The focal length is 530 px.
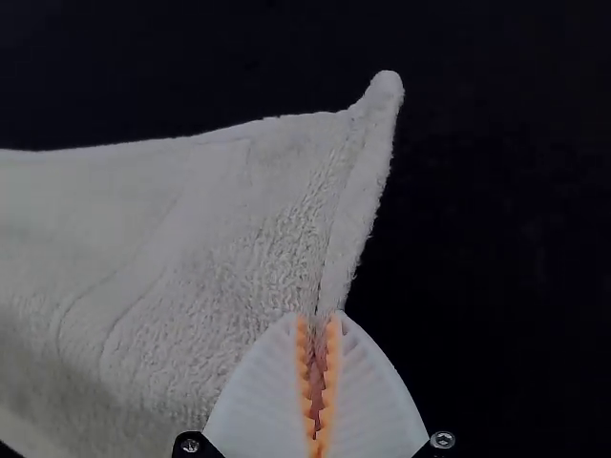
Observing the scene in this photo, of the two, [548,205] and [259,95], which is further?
[259,95]

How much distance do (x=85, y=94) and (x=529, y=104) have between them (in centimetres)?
28.8

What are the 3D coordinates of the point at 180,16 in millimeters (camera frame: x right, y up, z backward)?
(-95, 161, -336)

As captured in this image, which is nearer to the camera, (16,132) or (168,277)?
(168,277)

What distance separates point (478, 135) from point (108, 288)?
0.602 feet

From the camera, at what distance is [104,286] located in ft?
0.729

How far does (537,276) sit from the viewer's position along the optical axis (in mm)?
195

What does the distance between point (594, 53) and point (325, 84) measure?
0.154 meters

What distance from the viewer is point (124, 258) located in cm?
22.8

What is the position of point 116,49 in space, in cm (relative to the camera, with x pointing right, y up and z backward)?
(-14.6, 14.3, -34.3)

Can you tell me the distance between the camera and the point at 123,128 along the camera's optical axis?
11.74 inches

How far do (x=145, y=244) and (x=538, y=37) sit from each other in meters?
0.232

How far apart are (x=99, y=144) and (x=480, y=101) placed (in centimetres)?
22.3

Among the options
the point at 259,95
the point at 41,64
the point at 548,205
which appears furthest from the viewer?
the point at 41,64

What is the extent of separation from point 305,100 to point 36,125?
0.217 metres

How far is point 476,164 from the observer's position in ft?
0.735

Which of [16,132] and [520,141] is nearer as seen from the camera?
[520,141]

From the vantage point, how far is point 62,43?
14.86 inches

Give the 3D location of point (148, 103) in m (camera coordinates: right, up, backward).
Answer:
(-0.101, 0.085, -0.301)

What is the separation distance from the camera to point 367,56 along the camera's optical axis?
0.269 meters

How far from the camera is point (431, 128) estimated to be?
0.238 m

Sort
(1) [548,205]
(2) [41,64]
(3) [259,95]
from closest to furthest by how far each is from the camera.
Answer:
(1) [548,205], (3) [259,95], (2) [41,64]

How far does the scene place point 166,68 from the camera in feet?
1.025
